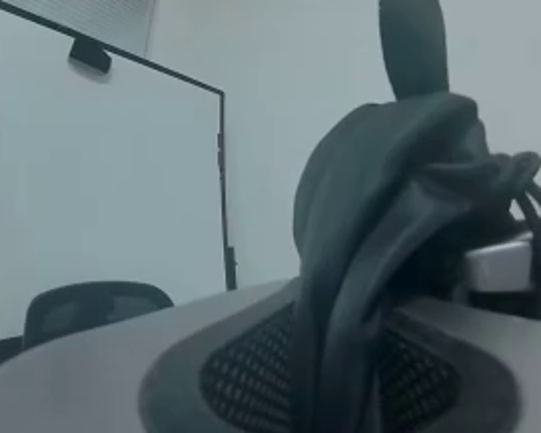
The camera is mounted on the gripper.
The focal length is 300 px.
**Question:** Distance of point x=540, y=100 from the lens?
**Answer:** 61.7 cm.

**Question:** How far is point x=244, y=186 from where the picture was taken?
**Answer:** 121.1 cm.

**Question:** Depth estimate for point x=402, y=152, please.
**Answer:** 8.9 cm.

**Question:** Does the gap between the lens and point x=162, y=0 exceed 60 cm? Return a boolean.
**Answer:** True

